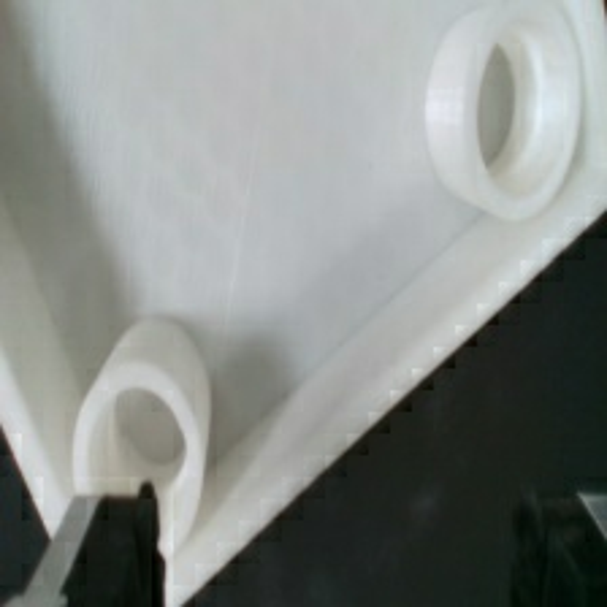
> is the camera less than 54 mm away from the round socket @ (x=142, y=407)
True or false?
False
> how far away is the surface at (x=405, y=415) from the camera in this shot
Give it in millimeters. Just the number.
151
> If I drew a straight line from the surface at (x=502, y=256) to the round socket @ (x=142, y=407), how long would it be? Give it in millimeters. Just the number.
110
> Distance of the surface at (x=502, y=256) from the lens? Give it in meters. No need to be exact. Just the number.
0.12
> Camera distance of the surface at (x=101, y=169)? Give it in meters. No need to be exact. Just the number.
0.13
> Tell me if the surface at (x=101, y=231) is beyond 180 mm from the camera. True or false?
False
